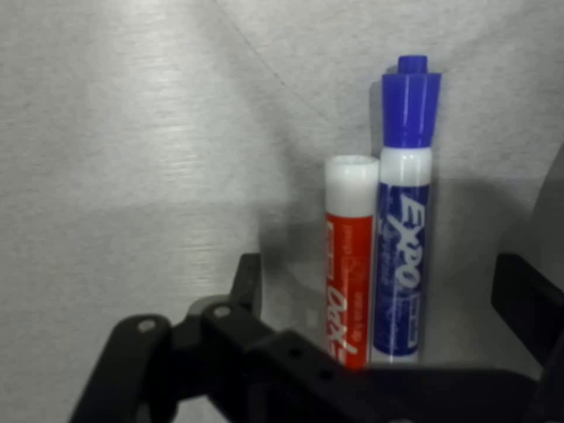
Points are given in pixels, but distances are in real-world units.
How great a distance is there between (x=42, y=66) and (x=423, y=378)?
162mm

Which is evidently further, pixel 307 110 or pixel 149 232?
pixel 149 232

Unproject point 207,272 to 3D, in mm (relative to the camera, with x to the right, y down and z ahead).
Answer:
(-30, 25, 175)

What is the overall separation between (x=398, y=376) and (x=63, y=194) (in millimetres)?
144

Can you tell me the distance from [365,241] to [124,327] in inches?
3.16

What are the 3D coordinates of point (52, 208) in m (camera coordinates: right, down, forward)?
(-0.092, -0.001, 0.175)

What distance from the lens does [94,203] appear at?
0.172 metres

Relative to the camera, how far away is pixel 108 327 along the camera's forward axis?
189 mm

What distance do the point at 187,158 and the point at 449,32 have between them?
10.0 cm

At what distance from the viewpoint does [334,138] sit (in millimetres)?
153

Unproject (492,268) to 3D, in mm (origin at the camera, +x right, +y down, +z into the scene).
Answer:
(79, 22, 160)

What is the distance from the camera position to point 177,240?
173 millimetres

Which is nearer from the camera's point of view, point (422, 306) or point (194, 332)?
point (194, 332)

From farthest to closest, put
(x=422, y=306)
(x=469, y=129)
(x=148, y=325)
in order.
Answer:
(x=422, y=306)
(x=469, y=129)
(x=148, y=325)

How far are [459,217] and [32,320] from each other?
0.604 ft

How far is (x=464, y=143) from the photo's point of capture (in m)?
0.148

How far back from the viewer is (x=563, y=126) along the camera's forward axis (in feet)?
0.468

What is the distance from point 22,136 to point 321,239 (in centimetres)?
12.1

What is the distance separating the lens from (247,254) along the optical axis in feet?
0.506

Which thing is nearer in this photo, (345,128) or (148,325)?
(148,325)

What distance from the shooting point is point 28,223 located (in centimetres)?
17.8

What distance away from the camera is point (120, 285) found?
18.2 centimetres

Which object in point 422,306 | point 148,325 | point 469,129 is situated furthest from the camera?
point 422,306
